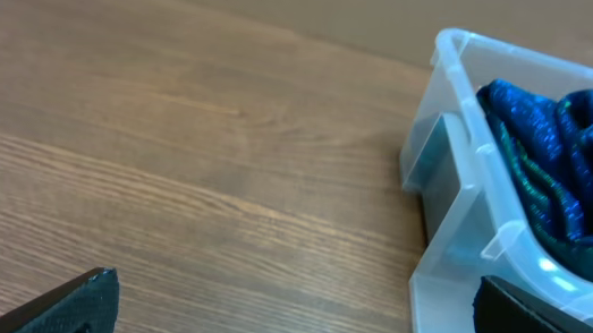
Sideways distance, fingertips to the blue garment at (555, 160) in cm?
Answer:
18.6 to the right
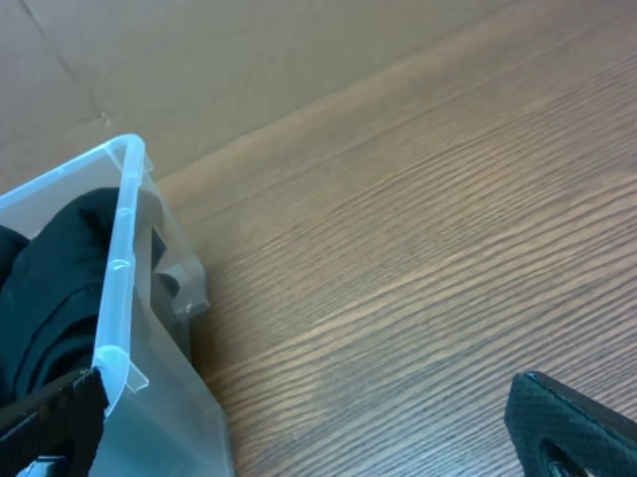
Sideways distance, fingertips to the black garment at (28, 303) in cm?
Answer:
13.8 to the left
